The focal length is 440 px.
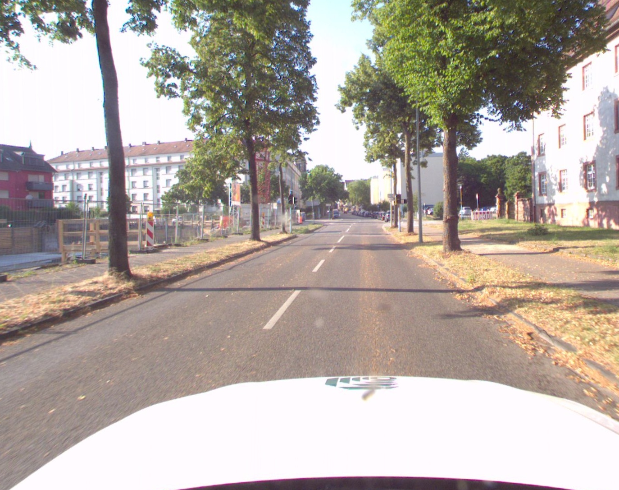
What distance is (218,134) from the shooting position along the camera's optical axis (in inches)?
872

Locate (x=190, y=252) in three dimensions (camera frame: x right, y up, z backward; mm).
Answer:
(-4562, -252, -17912)

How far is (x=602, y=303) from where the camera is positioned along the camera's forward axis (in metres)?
6.05

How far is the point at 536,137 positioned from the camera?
35027 millimetres

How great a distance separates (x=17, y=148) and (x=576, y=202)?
86.0 m

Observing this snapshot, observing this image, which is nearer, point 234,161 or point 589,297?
point 589,297

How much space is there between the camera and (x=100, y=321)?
7232 millimetres

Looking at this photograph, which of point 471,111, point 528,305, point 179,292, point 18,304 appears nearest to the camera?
point 528,305

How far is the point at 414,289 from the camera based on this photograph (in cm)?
875

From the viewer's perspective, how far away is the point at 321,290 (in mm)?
8837

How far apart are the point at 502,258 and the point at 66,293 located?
11.1 m

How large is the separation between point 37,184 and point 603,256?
83.4 m

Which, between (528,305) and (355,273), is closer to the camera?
(528,305)

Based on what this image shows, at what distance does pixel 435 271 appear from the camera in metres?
11.2

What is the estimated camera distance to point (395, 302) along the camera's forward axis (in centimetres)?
739

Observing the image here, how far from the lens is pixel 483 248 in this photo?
1619cm

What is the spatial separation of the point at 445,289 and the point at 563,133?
94.9ft

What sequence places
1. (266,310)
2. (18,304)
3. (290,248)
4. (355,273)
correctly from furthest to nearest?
(290,248) → (355,273) → (18,304) → (266,310)

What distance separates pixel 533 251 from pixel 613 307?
345 inches

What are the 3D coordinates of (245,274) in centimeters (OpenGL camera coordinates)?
(-163, -76, -1203)

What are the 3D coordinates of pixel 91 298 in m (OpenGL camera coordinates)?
(-3.91, -0.93, -8.54)

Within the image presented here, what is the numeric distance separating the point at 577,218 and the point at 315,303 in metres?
28.5

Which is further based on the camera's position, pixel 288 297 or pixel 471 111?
pixel 471 111
